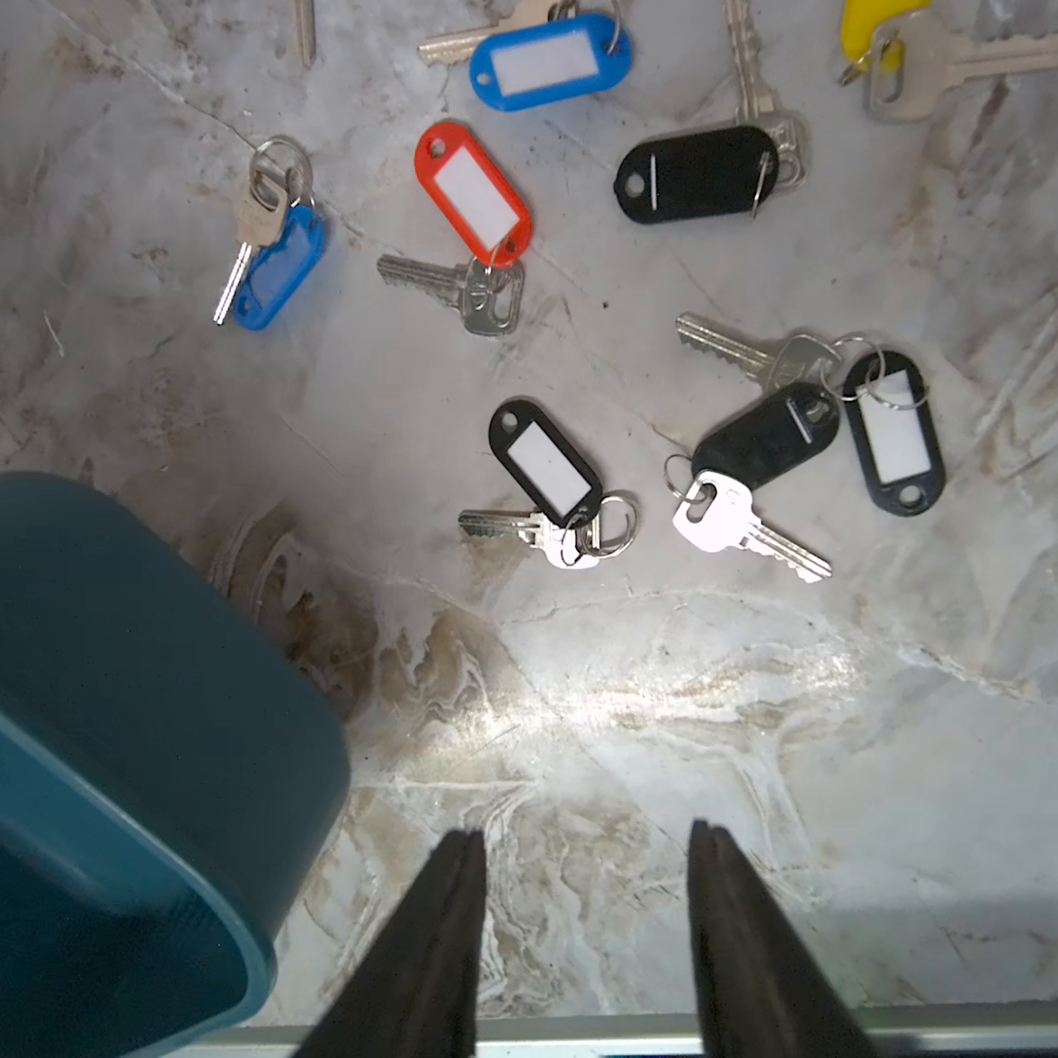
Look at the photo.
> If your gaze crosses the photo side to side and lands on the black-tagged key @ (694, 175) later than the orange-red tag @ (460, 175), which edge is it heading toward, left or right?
right
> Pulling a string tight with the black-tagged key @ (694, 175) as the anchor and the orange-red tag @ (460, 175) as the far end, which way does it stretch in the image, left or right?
left
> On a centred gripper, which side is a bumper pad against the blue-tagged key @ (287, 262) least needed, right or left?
right
